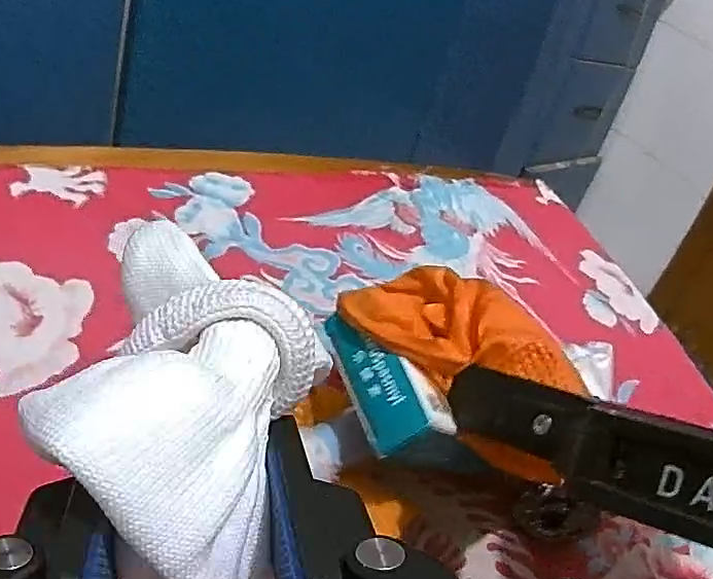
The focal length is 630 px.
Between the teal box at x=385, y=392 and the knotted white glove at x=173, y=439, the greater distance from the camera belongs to the teal box.
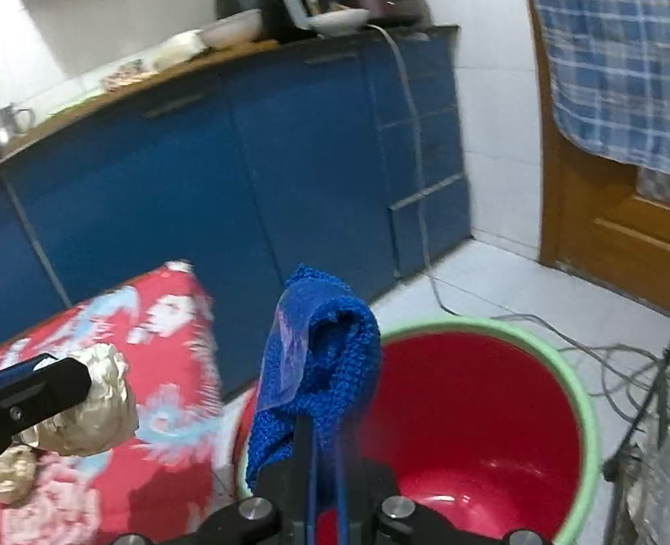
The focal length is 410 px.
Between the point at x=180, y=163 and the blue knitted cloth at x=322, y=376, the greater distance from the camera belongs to the point at x=180, y=163.
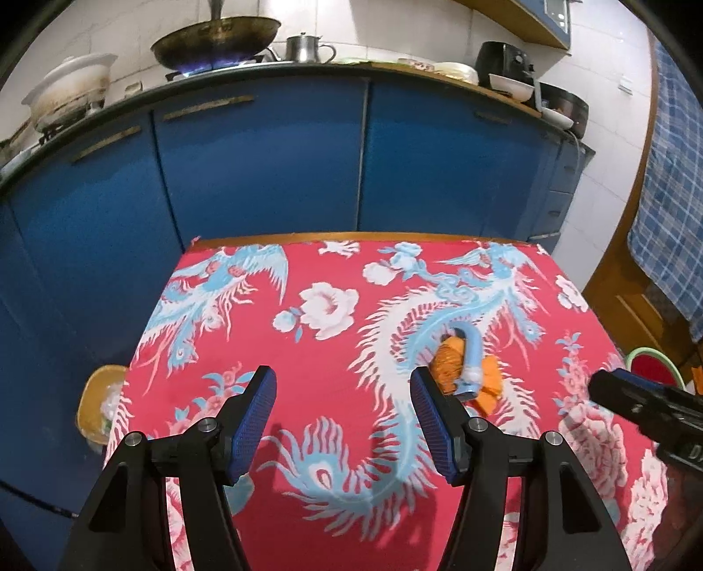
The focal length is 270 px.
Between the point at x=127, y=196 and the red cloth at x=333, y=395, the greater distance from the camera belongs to the point at x=127, y=196.
